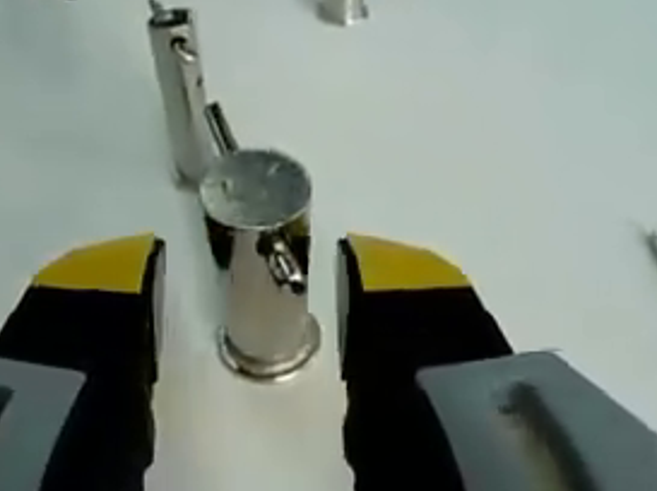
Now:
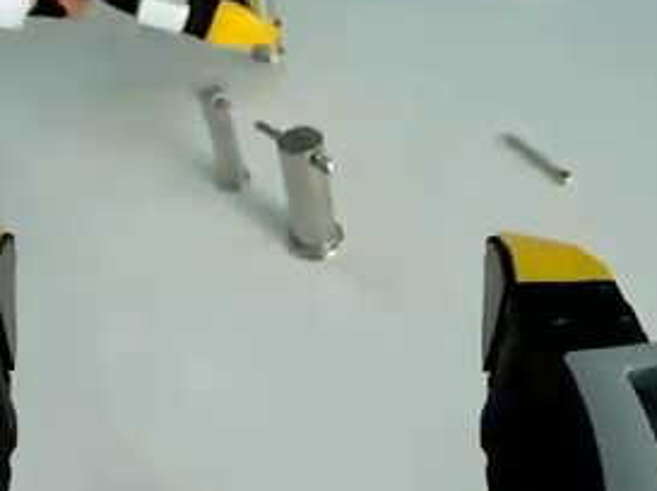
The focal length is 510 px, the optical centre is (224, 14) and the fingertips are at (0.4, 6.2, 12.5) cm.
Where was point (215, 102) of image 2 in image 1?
[171, 41]
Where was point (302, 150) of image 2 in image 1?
[249, 221]
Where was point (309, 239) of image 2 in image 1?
[250, 347]
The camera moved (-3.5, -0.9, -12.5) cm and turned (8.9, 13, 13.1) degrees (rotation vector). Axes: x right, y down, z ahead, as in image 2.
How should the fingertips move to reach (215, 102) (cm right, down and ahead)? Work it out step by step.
In image 1: (171, 41)
Lens distortion: small
With the camera's turn undone = (171, 41) rotated by (-8.9, -13, -13.1) degrees = (65, 151)
Disparity in x = 65 - 215 = -150 px
Pixels from centre = 65 - 224 = -159 px
Depth = (focal length × move right - pixels from centre × move ahead) / disparity = (510 × (-3.5) - (-159) × (-12.5)) / (-150) = (-1785 - 1987.5) / (-150) = -3772.5 / (-150) = 25.1 cm
Right of the camera = (x - centre x) × depth / focal length = (215 - 224) × 25.1 / 510 = -0.4 cm
Down from the camera = (y - centre y) × depth / focal length = (102 - 14) × 25.1 / 510 = 4.3 cm
From the fingertips = (right, down, depth) - fingertips = (-0.4, 4.3, 25.1) - (0.4, 6.2, 12.5) = (-0.8, -1.9, 12.6) cm
Between the fingers? no
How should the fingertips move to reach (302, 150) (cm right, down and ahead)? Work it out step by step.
In image 1: (249, 221)
Lens distortion: small
With the camera's turn undone = (249, 221) rotated by (-8.9, -13, -13.1) degrees = (191, 322)
Disparity in y = 322 - 150 = 172 px
Pixels from centre = 322 - 14 = 308 px
Depth = (focal length × move down - pixels from centre × move ahead) / disparity = (510 × (-0.9) - 308 × (-12.5)) / 172 = (-459 - (-3850)) / 172 = 3391 / 172 = 19.7 cm
Right of the camera ≈ 3.1 cm
Down from the camera ≈ 5.4 cm
From the fingertips = (right, down, depth) - fingertips = (3.1, 5.4, 19.7) - (0.4, 6.2, 12.5) = (2.7, -0.8, 7.2) cm
Between the fingers? no
